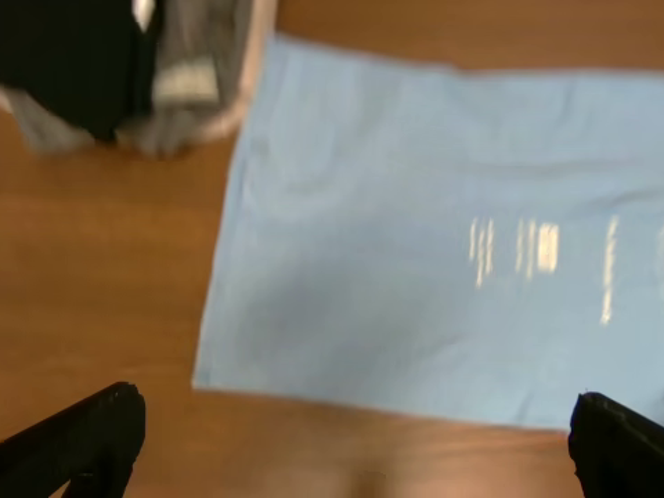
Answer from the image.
the depth at the spot at (292,83)? Reply in plain English. -> That's 45.1 centimetres.
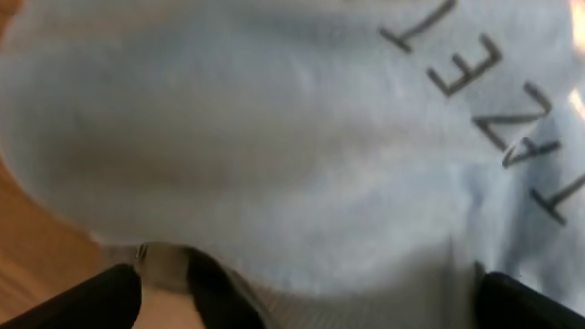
the depth at the spot at (15,311)? Reply in plain English. -> That's 20.9 centimetres.
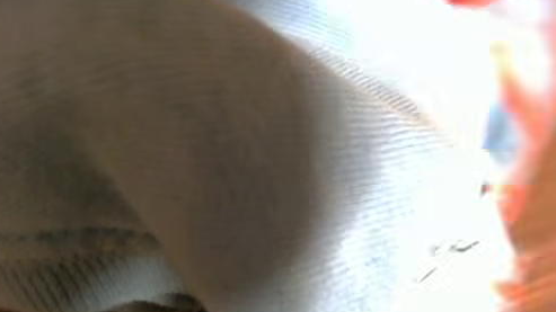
the depth at the spot at (139,237)? Reply in plain English. -> That's 8.7 centimetres.
